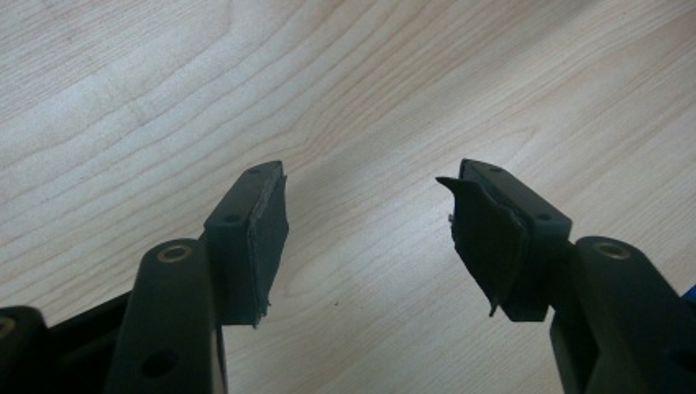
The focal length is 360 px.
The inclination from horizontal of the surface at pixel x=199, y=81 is 0°.
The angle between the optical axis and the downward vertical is 8°.
